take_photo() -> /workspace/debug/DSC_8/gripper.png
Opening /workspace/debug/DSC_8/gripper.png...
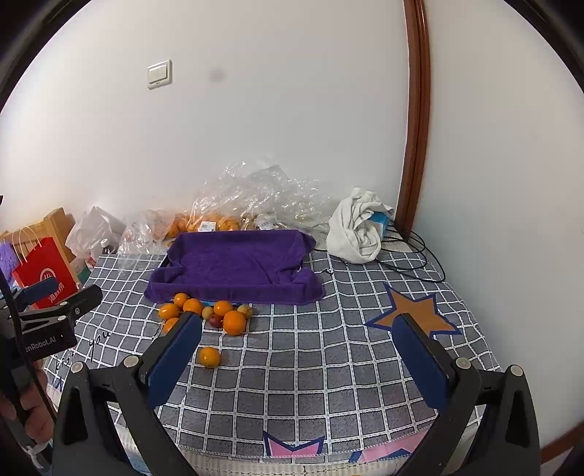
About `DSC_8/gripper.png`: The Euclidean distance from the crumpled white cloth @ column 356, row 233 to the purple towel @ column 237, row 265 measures 11.5 in.
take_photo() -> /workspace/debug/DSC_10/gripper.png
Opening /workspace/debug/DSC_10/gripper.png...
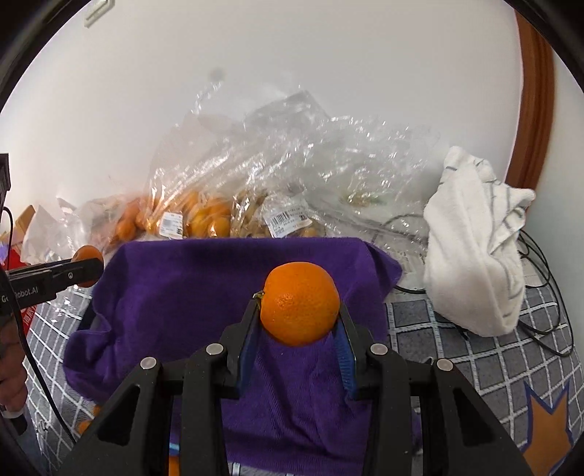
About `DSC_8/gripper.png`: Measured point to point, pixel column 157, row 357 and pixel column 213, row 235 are 21.3 in apart.
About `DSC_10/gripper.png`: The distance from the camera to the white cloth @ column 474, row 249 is 6.1 in.
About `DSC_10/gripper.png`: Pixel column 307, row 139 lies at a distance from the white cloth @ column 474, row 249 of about 9.3 in.
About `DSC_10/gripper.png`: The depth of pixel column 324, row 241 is 9.1 in.
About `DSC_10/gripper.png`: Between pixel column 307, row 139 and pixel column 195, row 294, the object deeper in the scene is pixel column 307, row 139.
